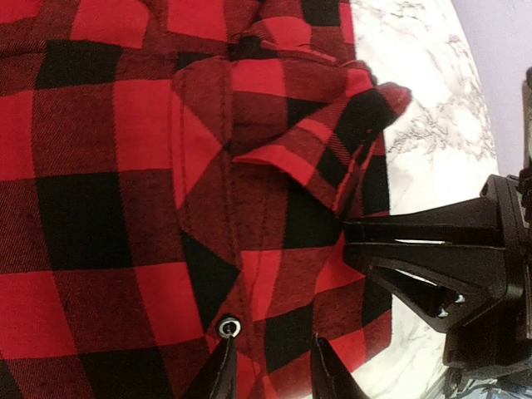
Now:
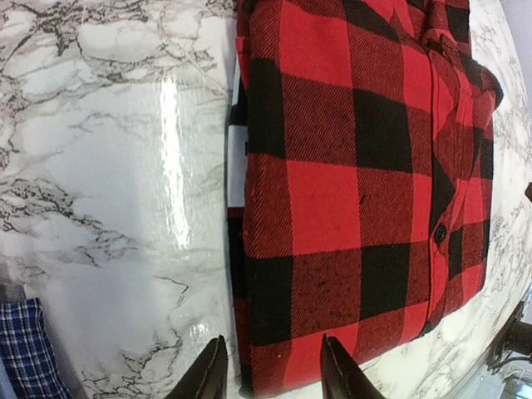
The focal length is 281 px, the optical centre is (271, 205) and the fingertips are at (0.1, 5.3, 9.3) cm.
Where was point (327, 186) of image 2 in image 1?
[22, 297]
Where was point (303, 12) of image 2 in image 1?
out of view
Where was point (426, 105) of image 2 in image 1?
[159, 160]
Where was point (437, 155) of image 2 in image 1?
[189, 230]
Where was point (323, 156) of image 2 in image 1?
[13, 265]
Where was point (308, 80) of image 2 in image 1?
out of view
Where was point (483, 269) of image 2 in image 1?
[380, 327]
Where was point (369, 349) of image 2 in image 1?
out of view
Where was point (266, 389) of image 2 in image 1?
out of view
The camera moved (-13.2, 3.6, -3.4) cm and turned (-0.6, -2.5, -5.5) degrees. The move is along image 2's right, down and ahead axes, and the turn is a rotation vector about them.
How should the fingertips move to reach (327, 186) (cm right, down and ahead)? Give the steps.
Match in image 1: (22, 297)
Lens distortion: too large to triangulate
Estimated depth ≈ 12.2 cm
Right of the camera = (x - centre x) * depth / focal length = (327 - 271) * 12.2 / 281 = 2.4 cm
Down from the camera = (y - centre y) * depth / focal length = (186 - 205) * 12.2 / 281 = -0.8 cm
Offset = (right, down, depth) - fingertips = (2.4, -0.8, 12.2) - (0.1, 5.3, 9.3) = (2.3, -6.1, 2.9) cm
Would the fingertips close on that exact spot? no
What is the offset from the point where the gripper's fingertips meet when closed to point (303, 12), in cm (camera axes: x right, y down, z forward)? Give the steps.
Match in image 1: out of view, so can't triangulate
Estimated depth ≈ 11.3 cm
Right of the camera ≈ 1.6 cm
Down from the camera ≈ -9.3 cm
Offset = (right, down, depth) - fingertips = (1.6, -9.3, 11.3) - (0.1, 5.3, 9.3) = (1.5, -14.6, 2.0) cm
Would the fingertips close on that exact spot? no
